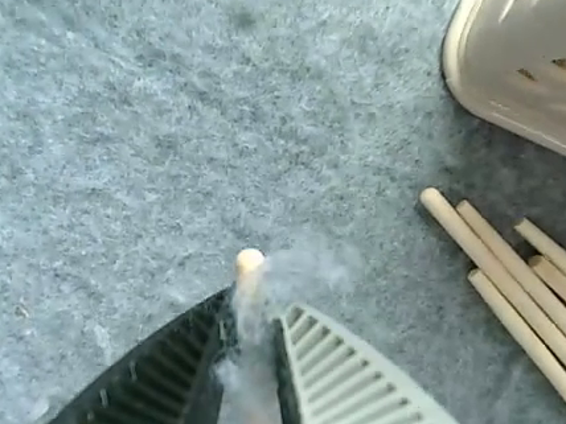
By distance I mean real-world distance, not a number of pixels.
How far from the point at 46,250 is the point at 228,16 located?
0.279 feet

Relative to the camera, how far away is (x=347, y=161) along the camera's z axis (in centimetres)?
17.9

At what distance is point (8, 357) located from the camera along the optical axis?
172 millimetres

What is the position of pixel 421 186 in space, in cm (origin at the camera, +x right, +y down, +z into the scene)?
(4.2, -0.8, 18.3)

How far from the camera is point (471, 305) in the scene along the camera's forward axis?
0.615 ft

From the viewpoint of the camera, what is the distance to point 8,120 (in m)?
0.166

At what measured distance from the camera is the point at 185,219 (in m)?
0.175

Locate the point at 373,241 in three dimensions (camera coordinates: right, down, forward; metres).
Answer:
(0.028, 0.009, 0.182)

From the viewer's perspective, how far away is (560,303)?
0.607 feet

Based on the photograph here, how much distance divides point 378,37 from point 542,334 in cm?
10.3

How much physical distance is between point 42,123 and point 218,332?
8.6 centimetres

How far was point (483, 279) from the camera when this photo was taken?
18.1 cm

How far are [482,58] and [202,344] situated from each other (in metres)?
0.104

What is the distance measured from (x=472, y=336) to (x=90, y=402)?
0.130m

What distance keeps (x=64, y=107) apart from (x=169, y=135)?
0.099 ft

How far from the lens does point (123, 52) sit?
6.62 inches

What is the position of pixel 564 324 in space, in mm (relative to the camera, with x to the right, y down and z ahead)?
(86, 34, 185)

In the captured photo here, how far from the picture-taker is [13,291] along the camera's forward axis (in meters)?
0.171
